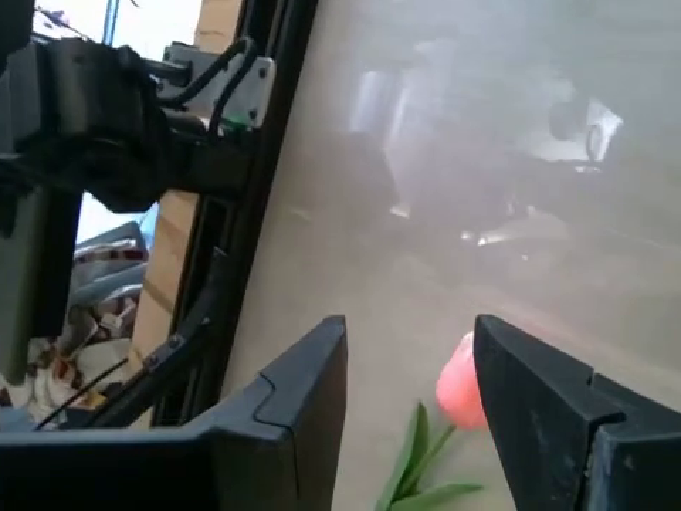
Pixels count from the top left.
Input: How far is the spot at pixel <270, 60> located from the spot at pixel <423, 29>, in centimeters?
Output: About 12.5 centimeters.
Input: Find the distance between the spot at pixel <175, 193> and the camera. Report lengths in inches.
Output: About 18.9 inches.
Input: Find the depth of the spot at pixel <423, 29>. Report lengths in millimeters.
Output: About 265 millimeters.
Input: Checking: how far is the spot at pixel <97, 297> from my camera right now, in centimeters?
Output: About 121.1 centimeters.
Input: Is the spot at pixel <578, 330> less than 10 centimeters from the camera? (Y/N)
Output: N.
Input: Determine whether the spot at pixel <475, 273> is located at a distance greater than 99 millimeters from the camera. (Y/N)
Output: Y.
